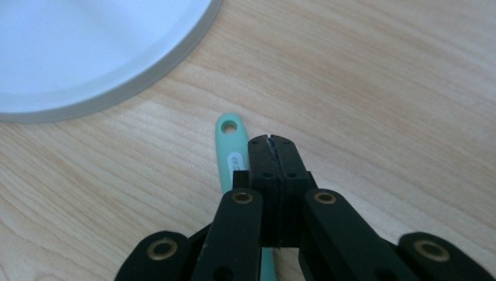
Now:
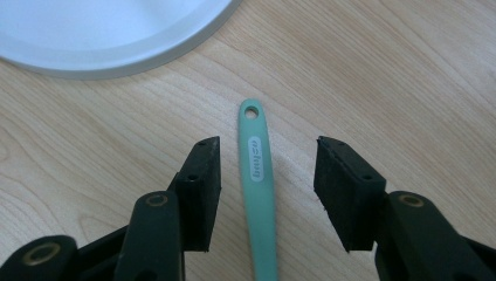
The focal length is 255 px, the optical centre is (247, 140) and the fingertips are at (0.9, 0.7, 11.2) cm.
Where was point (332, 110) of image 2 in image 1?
[325, 113]
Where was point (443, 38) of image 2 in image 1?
[436, 20]
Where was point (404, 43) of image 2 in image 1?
[392, 33]
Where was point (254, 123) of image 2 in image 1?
[233, 138]
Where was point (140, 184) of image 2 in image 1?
[109, 227]
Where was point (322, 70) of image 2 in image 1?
[305, 74]
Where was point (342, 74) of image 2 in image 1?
[328, 74]
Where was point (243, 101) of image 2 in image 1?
[220, 117]
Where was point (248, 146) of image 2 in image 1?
[228, 164]
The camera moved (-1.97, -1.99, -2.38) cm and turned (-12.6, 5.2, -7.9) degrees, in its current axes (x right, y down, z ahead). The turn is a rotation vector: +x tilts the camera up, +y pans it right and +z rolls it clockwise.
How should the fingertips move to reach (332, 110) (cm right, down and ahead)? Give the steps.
In image 1: (325, 113)
Lens distortion: small
With the camera's turn undone = (325, 113) rotated by (12.6, -5.2, 7.9) degrees = (310, 65)
Parallax in y = 65 - 110 = -45 px
Pixels from centre = 65 - 140 = -75 px
Depth = (focal length * move down - pixels from centre * move ahead) / parallax = (255 * (-1.99) - (-75) * (-2.38)) / (-45) = (-507.45 - 178.5) / (-45) = -685.95 / (-45) = 15.2 cm
Right of the camera = (x - centre x) * depth / focal length = (332 - 247) * 15.2 / 255 = 5.1 cm
Down from the camera = (y - centre y) * depth / focal length = (110 - 140) * 15.2 / 255 = -1.8 cm
Offset = (right, down, depth) - fingertips = (5.1, -1.8, 15.2) - (0.9, 0.7, 11.2) = (4.2, -2.5, 4.0) cm
Would closing now pinch that exact spot? no
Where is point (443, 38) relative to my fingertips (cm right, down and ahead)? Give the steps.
In image 1: (436, 20)
Lens distortion: small
With the camera's turn undone = (436, 20) rotated by (12.6, -5.2, 7.9) degrees = (442, -17)
Parallax in y = -17 - 38 = -55 px
Pixels from centre = -17 - 140 = -157 px
Depth = (focal length * move down - pixels from centre * move ahead) / parallax = (255 * (-1.99) - (-157) * (-2.38)) / (-55) = (-507.45 - 373.66) / (-55) = -881.11 / (-55) = 16.0 cm
Right of the camera ~ 12.5 cm
Down from the camera ~ -6.5 cm
Offset = (right, down, depth) - fingertips = (12.5, -6.5, 16.0) - (0.9, 0.7, 11.2) = (11.6, -7.2, 4.8) cm
Would closing now pinch that exact spot? no
